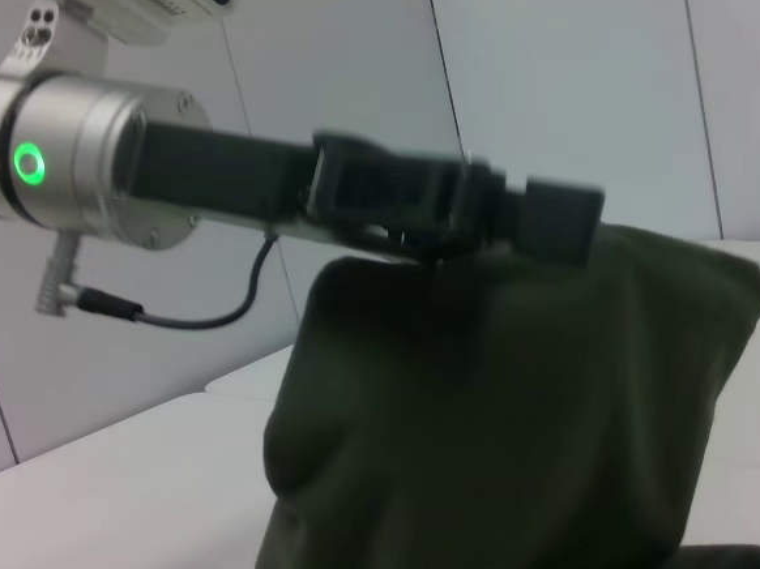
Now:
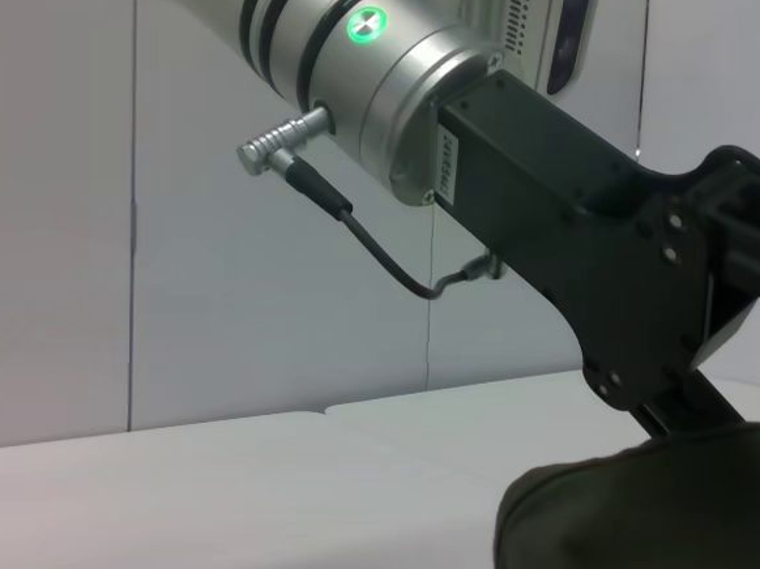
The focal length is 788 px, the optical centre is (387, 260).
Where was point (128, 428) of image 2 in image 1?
[16, 461]
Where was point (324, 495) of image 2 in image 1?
[203, 471]
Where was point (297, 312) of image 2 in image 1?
[152, 306]
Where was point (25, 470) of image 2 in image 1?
out of view
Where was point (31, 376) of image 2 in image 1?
out of view
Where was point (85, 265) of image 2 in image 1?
out of view
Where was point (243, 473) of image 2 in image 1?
[127, 473]
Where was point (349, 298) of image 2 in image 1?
[201, 277]
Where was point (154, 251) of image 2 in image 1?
out of view
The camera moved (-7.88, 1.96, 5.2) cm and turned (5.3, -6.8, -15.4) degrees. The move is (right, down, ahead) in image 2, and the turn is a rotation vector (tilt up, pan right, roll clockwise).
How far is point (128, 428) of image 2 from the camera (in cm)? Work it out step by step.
In image 1: (16, 461)
Lens distortion: small
Corrected for the turn = (16, 461) rotated by (-5.3, 6.8, 15.4) degrees = (70, 436)
Parallax in x = 70 - 128 = -58 px
Pixels from centre = 70 - 387 = -317 px
Depth = (focal length · move right - pixels from centre · move ahead) / parallax = (788 · (-7.88) - (-317) · 5.2) / (-58) = (-6209.44 - (-1648.4)) / (-58) = -4561.04 / (-58) = 78.6 cm
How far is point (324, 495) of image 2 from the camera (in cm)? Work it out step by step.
In image 1: (203, 471)
Lens distortion: small
Corrected for the turn = (203, 471) rotated by (-5.3, 6.8, 15.4) degrees = (236, 499)
Parallax in x = 236 - 324 = -88 px
Pixels from centre = 236 - 387 = -151 px
Depth = (focal length · move right - pixels from centre · move ahead) / parallax = (788 · (-7.88) - (-151) · 5.2) / (-88) = (-6209.44 - (-785.2)) / (-88) = -5424.24 / (-88) = 61.6 cm
